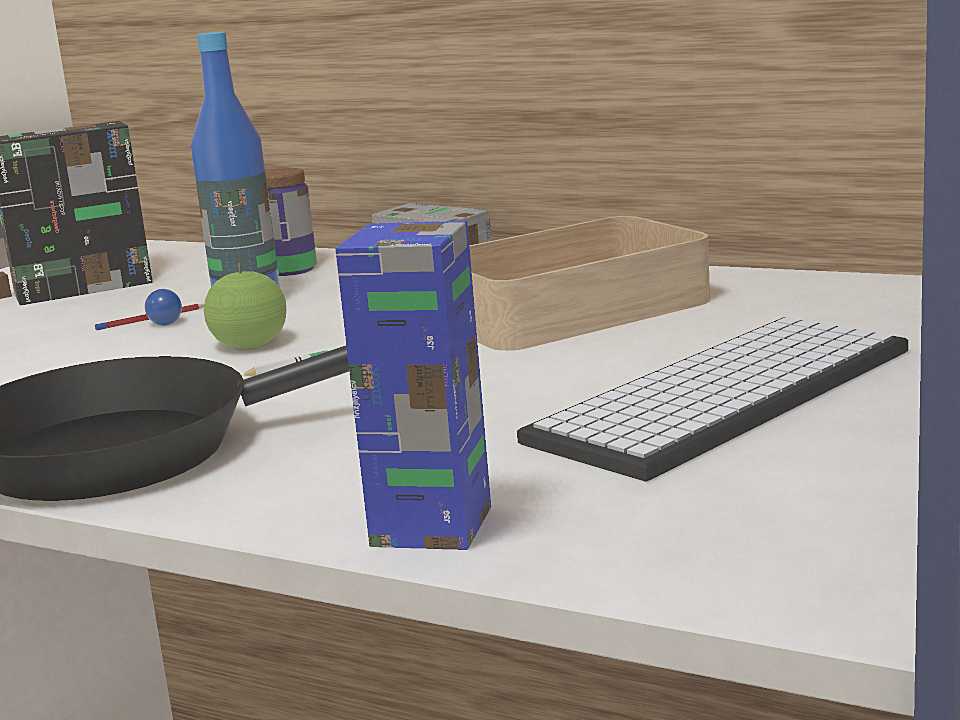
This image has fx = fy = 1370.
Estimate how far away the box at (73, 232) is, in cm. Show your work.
Actual size ~ 19.9 cm
Endpoints: (57, 129), (83, 294)
Apparent size = sqrt((83 - 57)**2 + (294 - 129)**2) = 167 px
Distance from the camera = focal length * actual size / apparent size = 1370 * 19.9 / 167 = 163.3 cm
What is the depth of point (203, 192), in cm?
148.2
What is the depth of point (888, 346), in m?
1.186
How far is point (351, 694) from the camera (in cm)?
203.1
